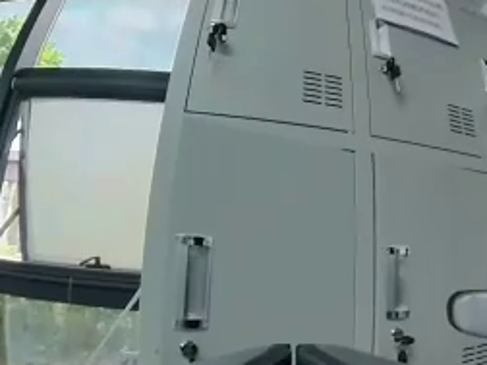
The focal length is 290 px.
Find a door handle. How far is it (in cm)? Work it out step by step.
Position in the image: (196, 248)
Endpoints: (194, 234), (194, 329)
Size in the image = 329 - 234 = 95 px
True size ≈ 11.3 cm
Distance = focal length · true size / size in the image = 290 · 11.3 / 95 = 34.5 cm
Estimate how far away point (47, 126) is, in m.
1.060
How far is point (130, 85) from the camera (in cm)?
107.2
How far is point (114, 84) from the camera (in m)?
1.057
